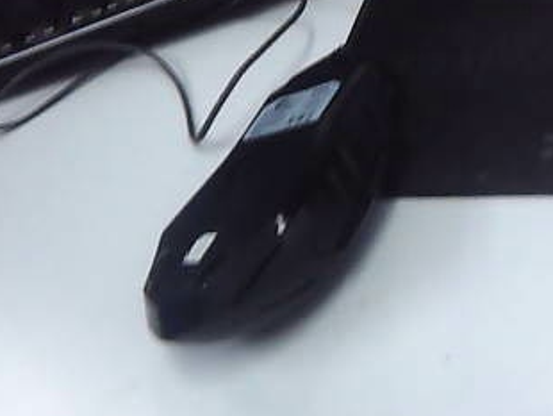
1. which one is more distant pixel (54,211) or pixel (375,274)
pixel (54,211)
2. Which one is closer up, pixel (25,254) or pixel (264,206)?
pixel (264,206)
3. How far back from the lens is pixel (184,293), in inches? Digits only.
9.6
